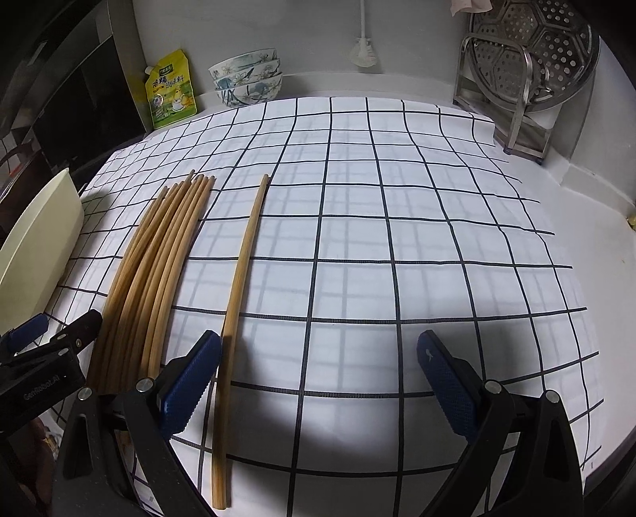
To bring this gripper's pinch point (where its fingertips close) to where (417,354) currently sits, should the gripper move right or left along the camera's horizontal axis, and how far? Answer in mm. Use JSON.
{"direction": "right", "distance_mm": 47}

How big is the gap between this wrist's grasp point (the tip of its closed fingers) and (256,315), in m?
0.037

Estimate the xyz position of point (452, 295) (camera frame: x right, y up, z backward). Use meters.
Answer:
(0.077, -0.014, -0.126)

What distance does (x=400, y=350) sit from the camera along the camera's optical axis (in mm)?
112

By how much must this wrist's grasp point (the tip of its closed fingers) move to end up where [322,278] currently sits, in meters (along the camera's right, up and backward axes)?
(0.001, 0.032, -0.012)

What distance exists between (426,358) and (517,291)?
89 millimetres

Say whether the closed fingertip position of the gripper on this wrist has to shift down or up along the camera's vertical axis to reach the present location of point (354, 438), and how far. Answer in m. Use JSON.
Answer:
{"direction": "down", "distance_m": 0.038}

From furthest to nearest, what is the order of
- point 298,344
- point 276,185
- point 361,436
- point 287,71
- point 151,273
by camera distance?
point 287,71 > point 276,185 > point 151,273 > point 298,344 > point 361,436

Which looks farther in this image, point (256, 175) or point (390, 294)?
point (256, 175)

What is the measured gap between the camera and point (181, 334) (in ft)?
0.411

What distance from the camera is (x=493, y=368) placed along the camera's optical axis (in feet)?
0.323

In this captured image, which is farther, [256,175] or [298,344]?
[256,175]

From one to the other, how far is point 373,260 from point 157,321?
5.49 inches

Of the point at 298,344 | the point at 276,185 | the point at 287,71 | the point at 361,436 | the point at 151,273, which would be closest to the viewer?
the point at 361,436

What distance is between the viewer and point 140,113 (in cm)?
34.6

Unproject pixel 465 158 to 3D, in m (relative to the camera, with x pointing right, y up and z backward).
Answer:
(0.157, 0.121, -0.208)

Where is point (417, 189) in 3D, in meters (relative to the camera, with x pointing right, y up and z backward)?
(0.081, 0.067, -0.181)

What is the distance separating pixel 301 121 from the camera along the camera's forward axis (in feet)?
0.892

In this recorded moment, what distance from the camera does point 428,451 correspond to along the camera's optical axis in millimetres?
81

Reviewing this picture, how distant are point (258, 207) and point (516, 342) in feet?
0.657

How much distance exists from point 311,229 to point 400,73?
0.422m

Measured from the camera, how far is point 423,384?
101mm

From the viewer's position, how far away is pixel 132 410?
1.93 inches

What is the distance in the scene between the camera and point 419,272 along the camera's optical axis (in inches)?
5.39

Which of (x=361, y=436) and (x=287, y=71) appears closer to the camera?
(x=361, y=436)

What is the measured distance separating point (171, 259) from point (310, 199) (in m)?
0.113

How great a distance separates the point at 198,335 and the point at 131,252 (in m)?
0.101
